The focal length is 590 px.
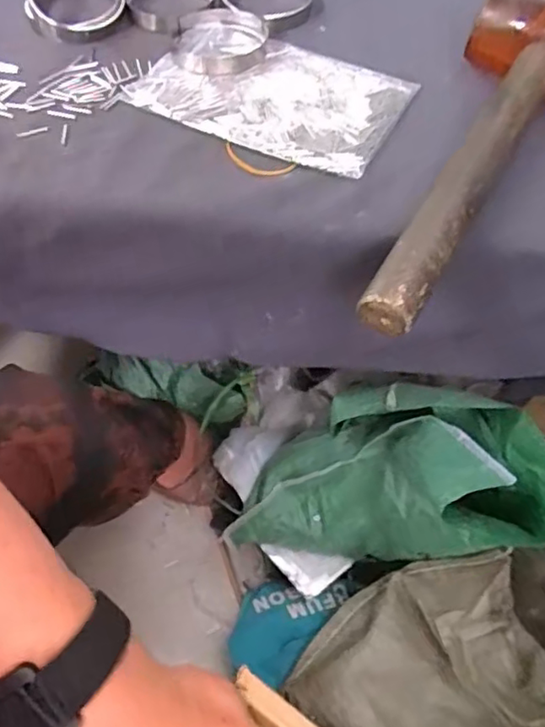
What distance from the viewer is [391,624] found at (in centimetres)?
55.1

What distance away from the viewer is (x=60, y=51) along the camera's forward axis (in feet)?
1.355

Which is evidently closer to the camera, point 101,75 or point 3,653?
point 3,653

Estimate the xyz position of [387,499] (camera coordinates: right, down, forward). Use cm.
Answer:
(10.5, 12.7, 57.1)

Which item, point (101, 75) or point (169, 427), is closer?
point (101, 75)

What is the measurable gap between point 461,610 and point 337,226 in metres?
0.362

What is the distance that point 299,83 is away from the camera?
0.404m

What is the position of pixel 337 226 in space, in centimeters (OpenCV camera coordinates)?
(3.6, -8.0, 34.8)

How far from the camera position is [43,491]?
32.3 cm

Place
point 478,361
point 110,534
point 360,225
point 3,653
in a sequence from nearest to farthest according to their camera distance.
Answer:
point 3,653 → point 360,225 → point 478,361 → point 110,534

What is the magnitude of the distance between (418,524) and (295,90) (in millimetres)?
380

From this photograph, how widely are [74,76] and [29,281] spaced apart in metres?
0.148

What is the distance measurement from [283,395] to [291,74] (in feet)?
1.368

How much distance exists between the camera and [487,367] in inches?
17.69

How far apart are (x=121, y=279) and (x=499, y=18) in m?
0.296

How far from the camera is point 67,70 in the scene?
0.399 meters

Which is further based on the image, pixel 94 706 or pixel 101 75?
pixel 101 75

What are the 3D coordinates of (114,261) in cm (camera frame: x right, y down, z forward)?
(-10.4, -6.7, 37.6)

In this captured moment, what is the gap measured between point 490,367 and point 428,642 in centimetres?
26.2

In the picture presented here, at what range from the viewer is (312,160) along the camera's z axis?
0.368m

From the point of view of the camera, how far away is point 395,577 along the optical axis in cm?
58.2

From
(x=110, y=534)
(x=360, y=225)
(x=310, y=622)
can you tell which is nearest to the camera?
(x=360, y=225)

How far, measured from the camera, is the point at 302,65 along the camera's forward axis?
41.7 centimetres
